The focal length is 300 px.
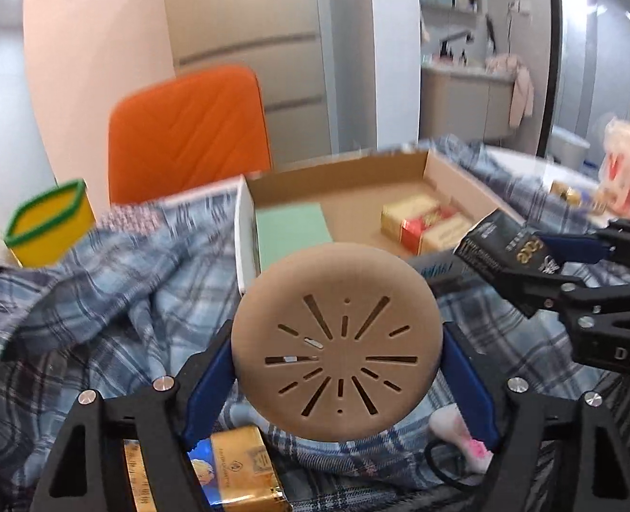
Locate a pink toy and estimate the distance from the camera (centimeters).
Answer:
[458, 434], 11.6 centimeters

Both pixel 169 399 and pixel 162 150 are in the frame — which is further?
pixel 162 150

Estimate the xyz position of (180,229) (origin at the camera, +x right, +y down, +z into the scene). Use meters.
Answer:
(-0.164, -0.031, 0.330)

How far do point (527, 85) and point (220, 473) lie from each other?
6.596 ft

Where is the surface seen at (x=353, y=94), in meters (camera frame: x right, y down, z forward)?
(0.179, -0.789, 1.275)

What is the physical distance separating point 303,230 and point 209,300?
111mm

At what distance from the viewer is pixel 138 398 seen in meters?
0.067

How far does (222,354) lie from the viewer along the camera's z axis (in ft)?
0.310

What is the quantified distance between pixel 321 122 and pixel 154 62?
0.913 meters

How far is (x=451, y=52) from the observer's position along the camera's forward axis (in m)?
1.390

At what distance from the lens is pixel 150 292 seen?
0.240m

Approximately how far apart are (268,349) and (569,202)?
1.367 feet

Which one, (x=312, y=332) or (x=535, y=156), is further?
(x=535, y=156)

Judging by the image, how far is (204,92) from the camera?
42.2 cm

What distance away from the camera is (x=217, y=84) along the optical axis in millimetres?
415

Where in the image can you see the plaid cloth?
(76, 309)

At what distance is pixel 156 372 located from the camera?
0.165 m

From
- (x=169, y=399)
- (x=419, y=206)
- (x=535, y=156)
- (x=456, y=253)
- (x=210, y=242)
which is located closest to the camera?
(x=169, y=399)

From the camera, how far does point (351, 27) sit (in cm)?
104.4
